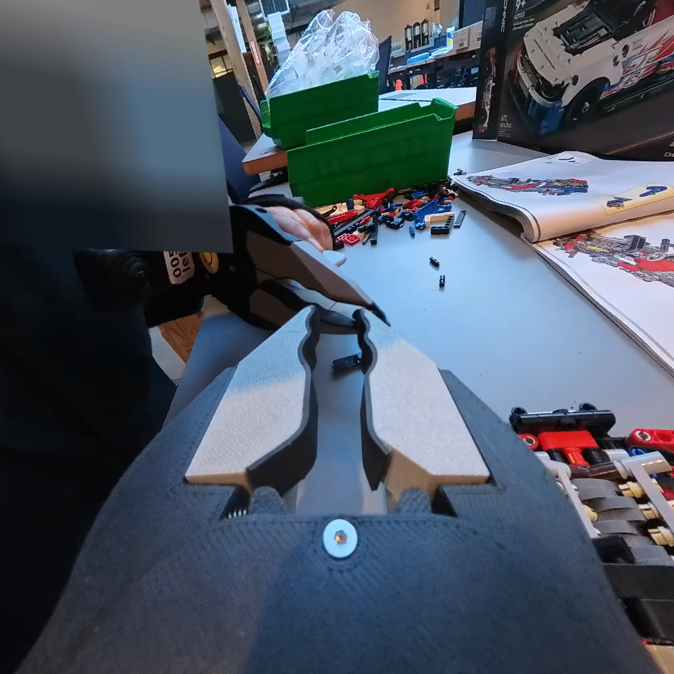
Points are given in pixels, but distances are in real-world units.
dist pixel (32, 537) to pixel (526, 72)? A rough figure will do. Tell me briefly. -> 85cm
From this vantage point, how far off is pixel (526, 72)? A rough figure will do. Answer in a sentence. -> The camera is 52cm from pixel (526, 72).
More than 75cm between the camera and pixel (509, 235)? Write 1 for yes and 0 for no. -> 0
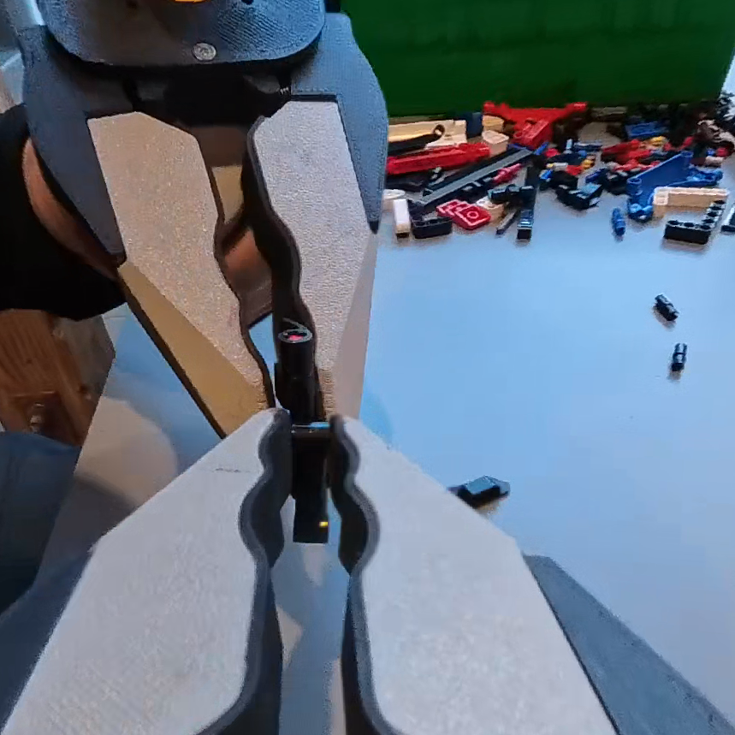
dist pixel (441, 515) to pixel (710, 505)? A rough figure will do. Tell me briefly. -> 20cm
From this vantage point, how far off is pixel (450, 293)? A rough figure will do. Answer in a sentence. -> The camera is 39cm from pixel (450, 293).
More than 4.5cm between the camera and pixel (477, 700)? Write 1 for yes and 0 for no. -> 1
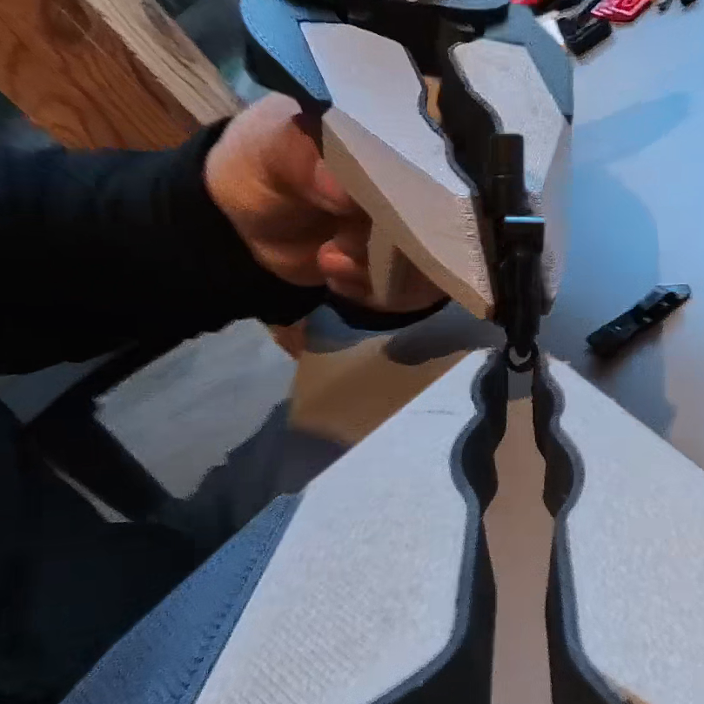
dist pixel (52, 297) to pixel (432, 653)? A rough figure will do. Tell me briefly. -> 39cm
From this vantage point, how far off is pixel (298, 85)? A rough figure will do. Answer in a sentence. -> The camera is 18cm from pixel (298, 85).
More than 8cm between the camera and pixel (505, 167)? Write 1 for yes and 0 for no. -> 1
